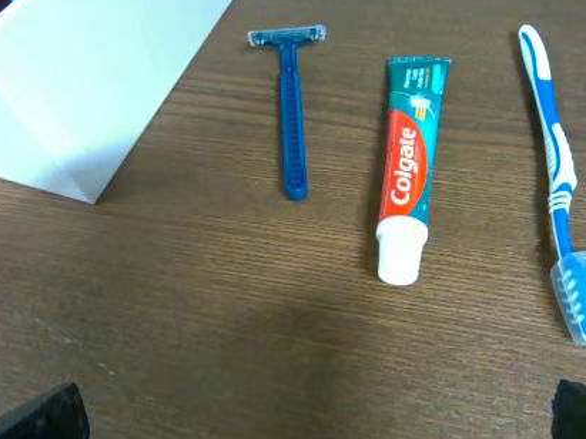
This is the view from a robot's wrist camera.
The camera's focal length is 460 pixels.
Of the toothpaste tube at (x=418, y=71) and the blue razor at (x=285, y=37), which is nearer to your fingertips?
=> The toothpaste tube
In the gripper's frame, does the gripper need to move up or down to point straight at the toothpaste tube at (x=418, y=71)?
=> Up
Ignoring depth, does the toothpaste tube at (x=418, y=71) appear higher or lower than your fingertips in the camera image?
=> Higher
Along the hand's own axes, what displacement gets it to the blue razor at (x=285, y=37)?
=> Left 0.015 m; up 0.067 m; forward 0.234 m
